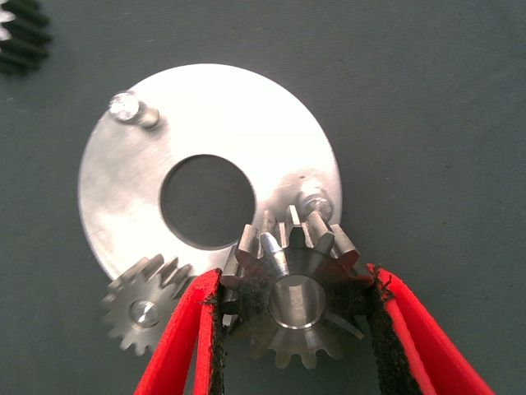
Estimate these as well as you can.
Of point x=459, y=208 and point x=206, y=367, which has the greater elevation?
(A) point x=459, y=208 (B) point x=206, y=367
B
